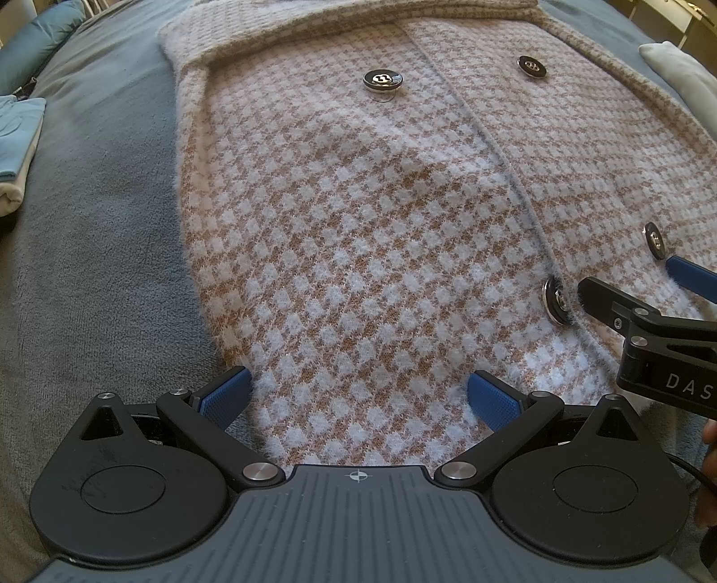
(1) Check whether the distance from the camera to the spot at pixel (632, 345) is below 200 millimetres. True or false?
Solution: True.
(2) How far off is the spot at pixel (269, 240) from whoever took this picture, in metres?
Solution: 0.169 metres.
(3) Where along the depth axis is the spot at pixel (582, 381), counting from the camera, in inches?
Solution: 5.6 inches.
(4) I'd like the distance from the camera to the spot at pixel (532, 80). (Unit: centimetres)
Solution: 21.5 centimetres.
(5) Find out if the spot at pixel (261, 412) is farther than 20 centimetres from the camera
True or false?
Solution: False.
